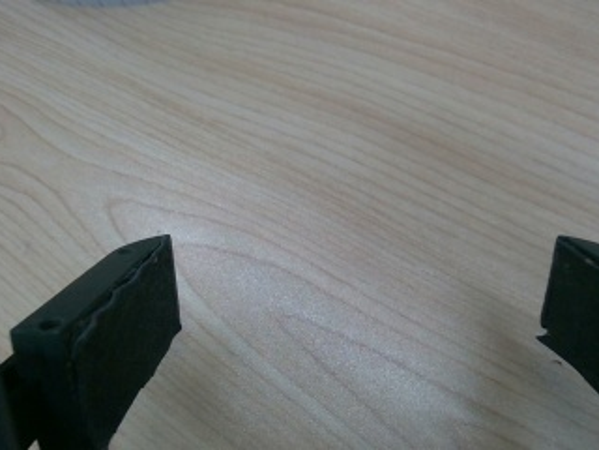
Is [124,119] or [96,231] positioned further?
[124,119]

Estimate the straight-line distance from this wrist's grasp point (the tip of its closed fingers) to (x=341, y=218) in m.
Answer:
0.02

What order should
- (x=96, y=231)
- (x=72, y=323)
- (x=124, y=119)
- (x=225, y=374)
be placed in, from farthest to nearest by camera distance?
1. (x=124, y=119)
2. (x=96, y=231)
3. (x=225, y=374)
4. (x=72, y=323)

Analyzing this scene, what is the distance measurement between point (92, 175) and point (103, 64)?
0.05m

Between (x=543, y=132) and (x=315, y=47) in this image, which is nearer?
(x=543, y=132)

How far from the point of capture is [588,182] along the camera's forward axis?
125 millimetres

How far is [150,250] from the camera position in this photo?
0.262ft

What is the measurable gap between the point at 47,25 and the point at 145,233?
0.12m

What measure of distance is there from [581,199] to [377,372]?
8.5 centimetres

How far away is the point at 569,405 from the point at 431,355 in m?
0.04

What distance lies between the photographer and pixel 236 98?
151 millimetres

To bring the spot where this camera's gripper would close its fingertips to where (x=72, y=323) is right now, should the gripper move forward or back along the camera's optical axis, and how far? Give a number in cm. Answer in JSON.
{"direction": "back", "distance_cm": 5.3}

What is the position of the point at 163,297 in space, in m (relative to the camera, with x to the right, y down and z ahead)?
(-0.027, 0.014, 0.082)

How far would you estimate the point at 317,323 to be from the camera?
0.358 ft

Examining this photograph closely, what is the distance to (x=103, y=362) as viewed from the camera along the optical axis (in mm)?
63

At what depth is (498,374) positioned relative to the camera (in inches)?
3.93

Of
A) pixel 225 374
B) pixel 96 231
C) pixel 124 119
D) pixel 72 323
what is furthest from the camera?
pixel 124 119

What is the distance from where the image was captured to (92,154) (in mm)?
142

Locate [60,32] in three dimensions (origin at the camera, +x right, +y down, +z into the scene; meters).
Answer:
(-0.100, -0.080, 0.176)

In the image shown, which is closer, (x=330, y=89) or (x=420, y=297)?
(x=420, y=297)

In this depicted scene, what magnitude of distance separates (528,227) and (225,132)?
0.340 feet

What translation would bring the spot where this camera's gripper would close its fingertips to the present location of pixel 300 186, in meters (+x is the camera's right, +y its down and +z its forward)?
(-0.015, -0.019, 0.019)

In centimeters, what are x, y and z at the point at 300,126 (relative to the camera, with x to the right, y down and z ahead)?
(0.1, -3.4, 14.3)

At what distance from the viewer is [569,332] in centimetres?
7.8

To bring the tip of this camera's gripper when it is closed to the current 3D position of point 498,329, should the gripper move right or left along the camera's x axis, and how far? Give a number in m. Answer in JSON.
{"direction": "right", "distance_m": 0.037}

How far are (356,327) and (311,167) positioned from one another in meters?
0.05

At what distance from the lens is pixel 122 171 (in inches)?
5.44
